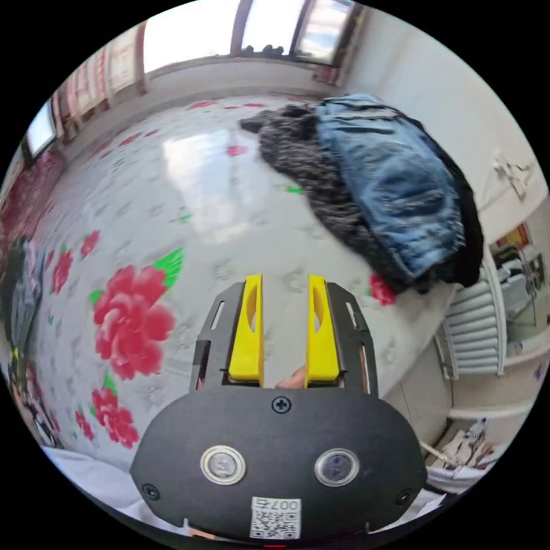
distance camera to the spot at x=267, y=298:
0.27 m
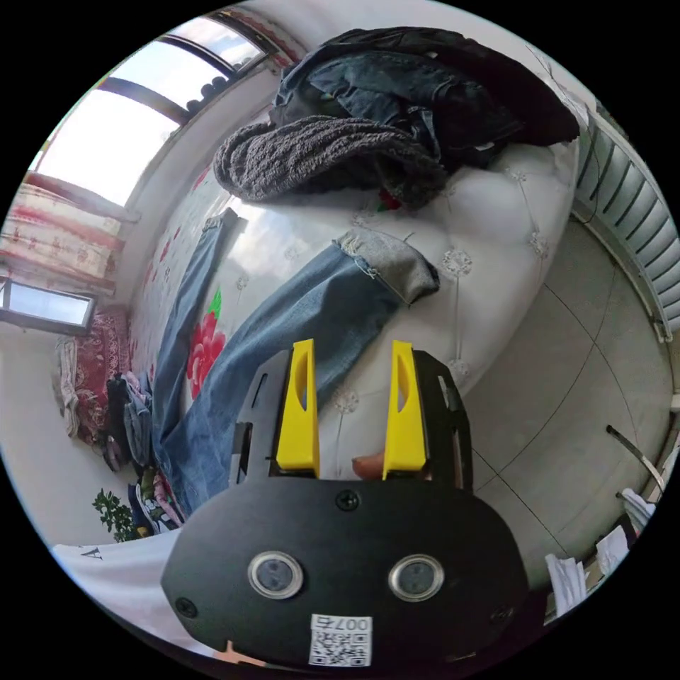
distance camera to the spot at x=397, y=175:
0.17 m
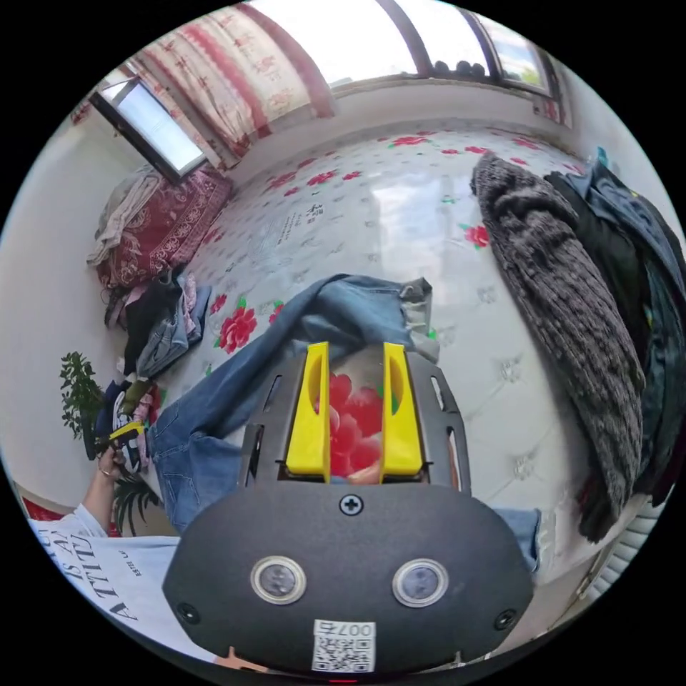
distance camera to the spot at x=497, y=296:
0.32 m
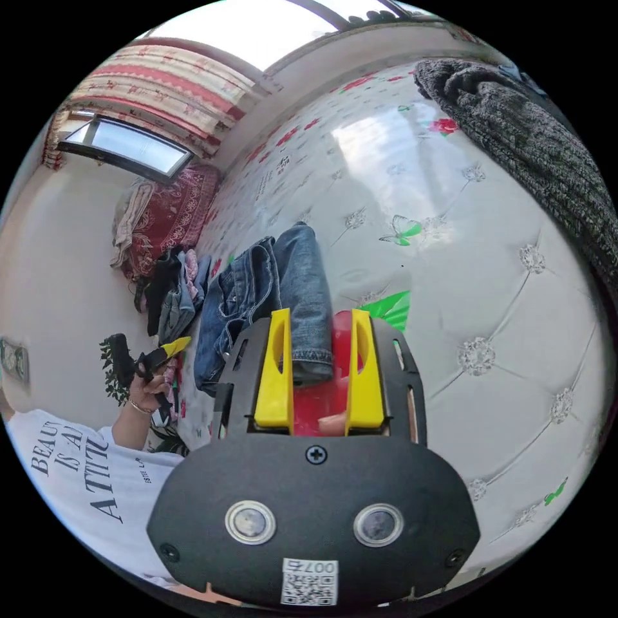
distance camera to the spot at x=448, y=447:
0.12 m
